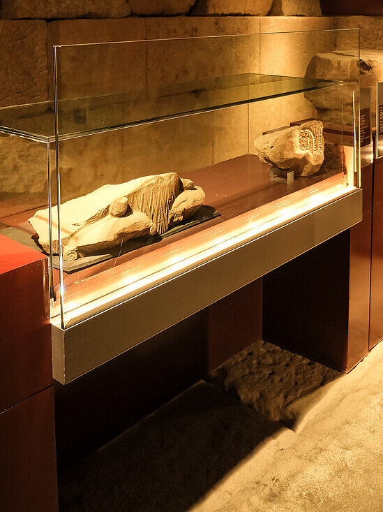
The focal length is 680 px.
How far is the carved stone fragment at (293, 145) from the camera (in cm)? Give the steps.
Opposite edges: (254, 146), (324, 146)
Real span ≈ 28.6 cm
Span in the image = 324 − 254 = 70 px
Depth = focal length × real span / span in the image = 680 × 28.6 / 70 = 277.8 cm
